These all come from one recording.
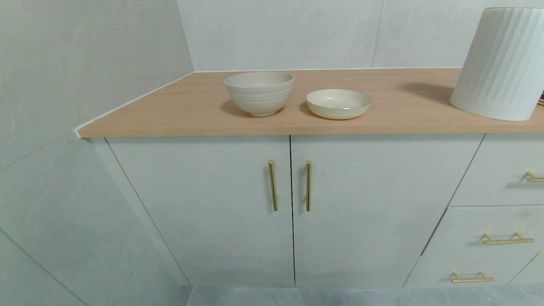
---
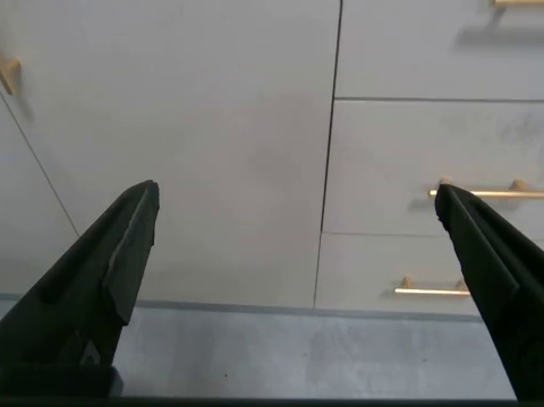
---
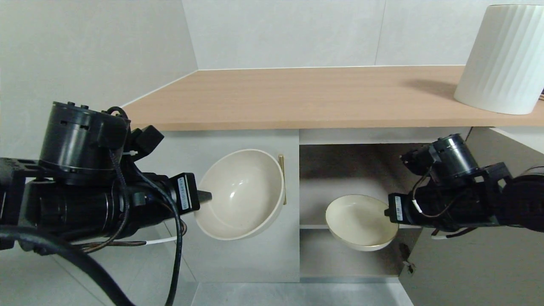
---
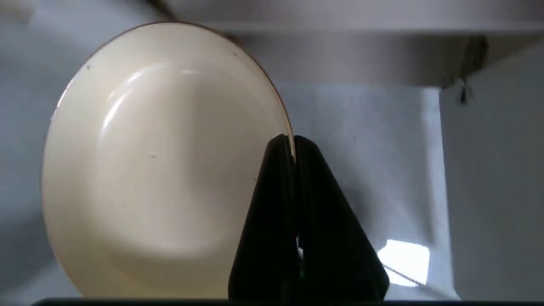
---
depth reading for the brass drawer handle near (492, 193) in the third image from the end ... 46 cm
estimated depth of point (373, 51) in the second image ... 36 cm
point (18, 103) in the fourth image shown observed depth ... 58 cm
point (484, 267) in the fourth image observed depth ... 40 cm
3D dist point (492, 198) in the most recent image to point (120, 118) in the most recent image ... 43 cm
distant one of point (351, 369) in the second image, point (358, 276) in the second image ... Point (351, 369) in the second image
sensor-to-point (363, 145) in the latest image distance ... 71 cm
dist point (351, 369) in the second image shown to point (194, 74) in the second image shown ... 63 cm
